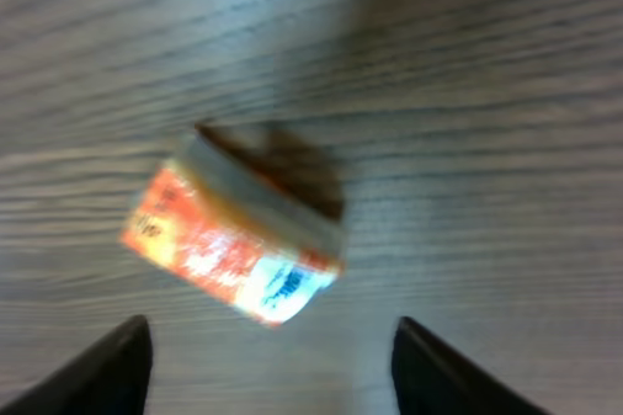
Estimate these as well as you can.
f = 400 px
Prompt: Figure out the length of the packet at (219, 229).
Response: 0.072 meters

